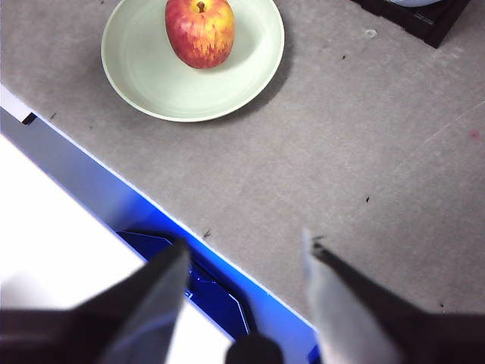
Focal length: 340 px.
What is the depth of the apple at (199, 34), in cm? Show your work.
Actual size ~ 6.6 cm
Edge pixels: (167, 34), (234, 34)
Size in pixels = 234 - 167 = 67 px
Distance from the camera = focal length * actual size / size in pixels = 340 * 6.6 / 67 = 33.5 cm
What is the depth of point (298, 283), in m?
0.320
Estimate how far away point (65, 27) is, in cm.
41.4
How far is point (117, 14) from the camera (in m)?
0.386
